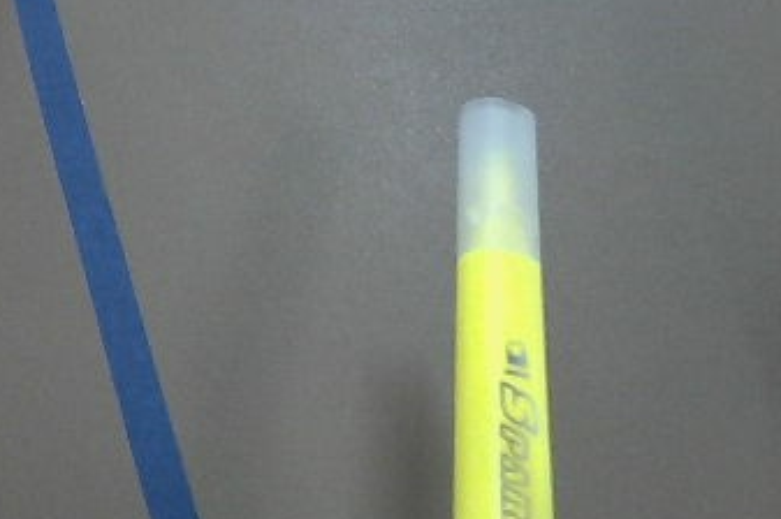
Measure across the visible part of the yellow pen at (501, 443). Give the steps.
Actual size ≈ 1.5 cm
Edges: (455, 443), (548, 443)
Apparent size = 548 − 455 = 93 px
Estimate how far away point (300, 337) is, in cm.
25.9
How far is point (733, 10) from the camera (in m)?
0.31
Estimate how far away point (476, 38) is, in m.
0.30
